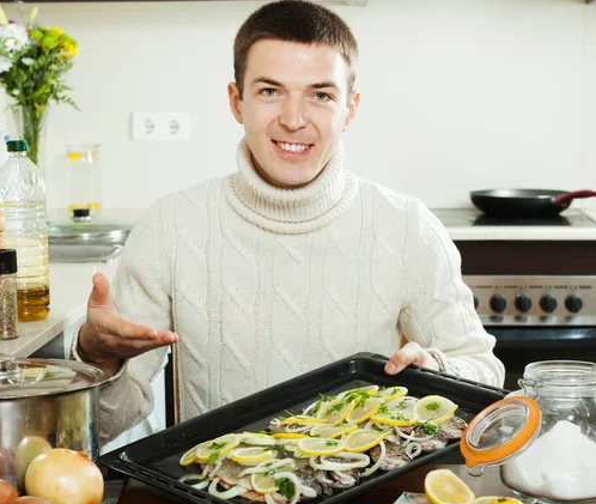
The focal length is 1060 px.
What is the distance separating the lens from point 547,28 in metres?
3.65

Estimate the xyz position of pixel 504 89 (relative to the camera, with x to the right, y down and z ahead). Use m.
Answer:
(0.72, -0.56, 3.69)

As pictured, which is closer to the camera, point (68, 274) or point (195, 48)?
point (68, 274)

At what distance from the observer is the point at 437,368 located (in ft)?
5.52

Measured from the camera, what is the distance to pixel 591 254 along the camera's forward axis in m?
3.16

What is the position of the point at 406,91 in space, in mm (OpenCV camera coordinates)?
(377, -558, 3697)

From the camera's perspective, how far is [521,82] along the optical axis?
3.69 metres

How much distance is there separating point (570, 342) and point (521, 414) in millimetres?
2030

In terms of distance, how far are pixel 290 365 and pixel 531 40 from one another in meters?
2.11

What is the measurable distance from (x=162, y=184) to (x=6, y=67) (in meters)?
0.71

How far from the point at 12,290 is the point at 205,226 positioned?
40 cm

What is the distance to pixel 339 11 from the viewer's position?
3.65 meters

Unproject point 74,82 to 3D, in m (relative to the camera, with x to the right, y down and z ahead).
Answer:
(-0.78, -0.59, 3.70)

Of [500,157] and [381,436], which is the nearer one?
[381,436]

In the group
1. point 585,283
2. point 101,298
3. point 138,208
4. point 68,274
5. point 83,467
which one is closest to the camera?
point 83,467

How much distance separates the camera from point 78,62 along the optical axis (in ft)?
12.1

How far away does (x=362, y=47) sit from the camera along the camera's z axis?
368cm

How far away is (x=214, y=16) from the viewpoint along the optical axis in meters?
3.67

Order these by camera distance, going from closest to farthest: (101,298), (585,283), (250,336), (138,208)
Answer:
(101,298), (250,336), (585,283), (138,208)

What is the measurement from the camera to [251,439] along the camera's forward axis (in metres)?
1.32

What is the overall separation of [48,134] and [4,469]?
2.71 metres

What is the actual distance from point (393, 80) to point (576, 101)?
2.10 ft

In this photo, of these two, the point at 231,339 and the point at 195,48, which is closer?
the point at 231,339
